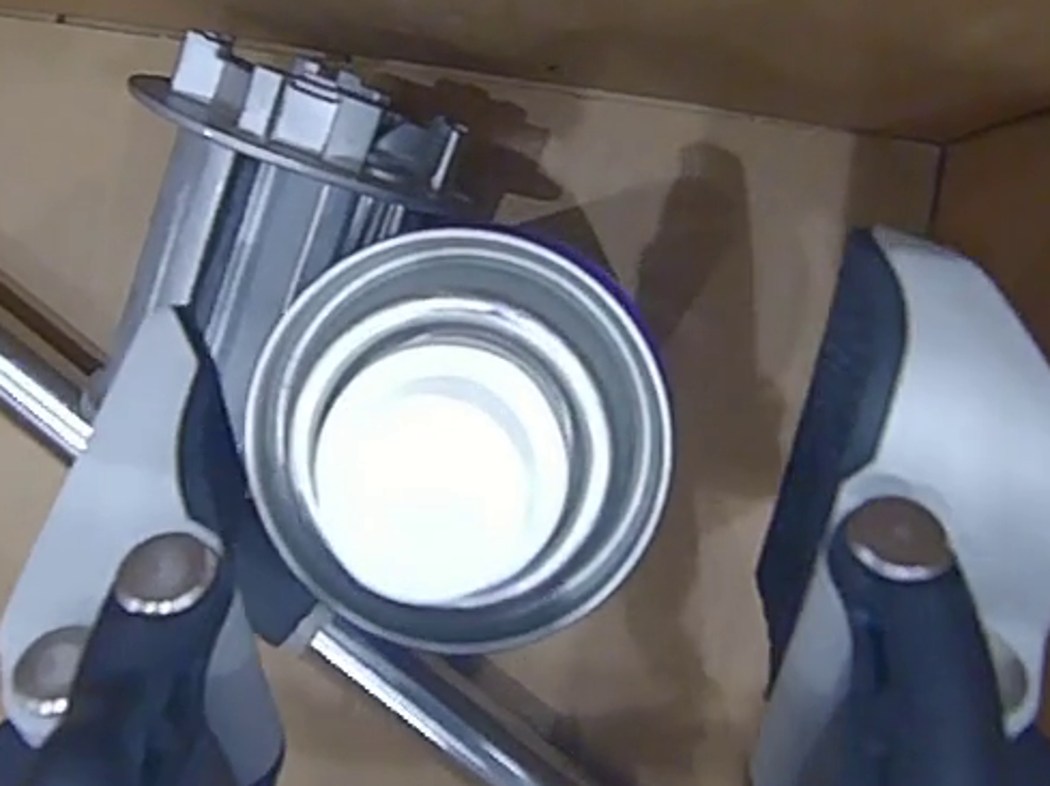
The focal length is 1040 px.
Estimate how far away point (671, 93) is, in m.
0.18
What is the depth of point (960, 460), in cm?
8.9
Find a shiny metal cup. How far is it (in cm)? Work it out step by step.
Position in the image: (460, 417)
Endpoints: (243, 439), (671, 439)
Span in pixels = 671 − 243 = 428 px
Physical span ≈ 4.2 cm
Depth = focal length × physical span ÷ span in pixels = 1040 × 4.2 ÷ 428 = 10.2 cm
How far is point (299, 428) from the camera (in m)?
0.10
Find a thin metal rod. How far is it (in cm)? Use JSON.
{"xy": [20, 361], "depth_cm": 19.3}
